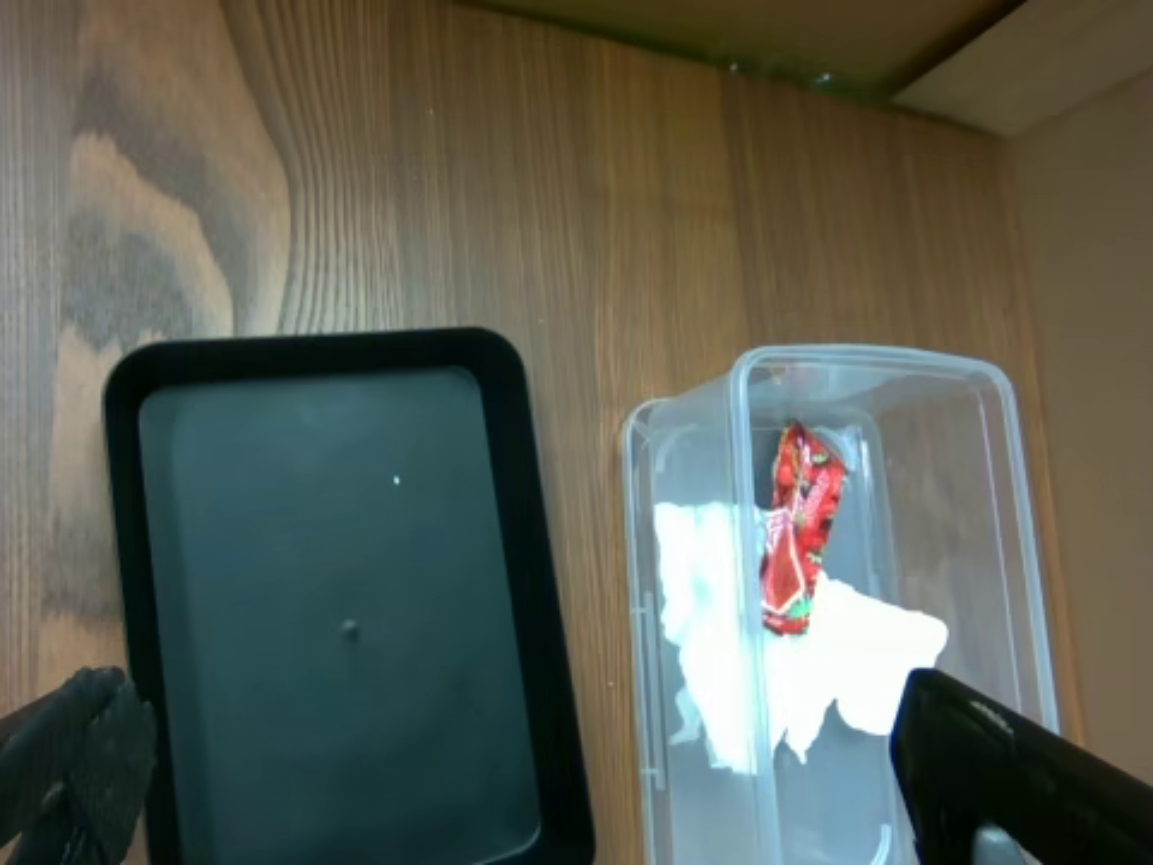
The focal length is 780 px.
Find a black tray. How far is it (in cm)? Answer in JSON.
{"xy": [342, 601], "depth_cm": 37.3}
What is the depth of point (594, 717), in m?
0.412
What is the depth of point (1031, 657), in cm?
41.9
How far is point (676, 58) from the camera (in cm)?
50.1
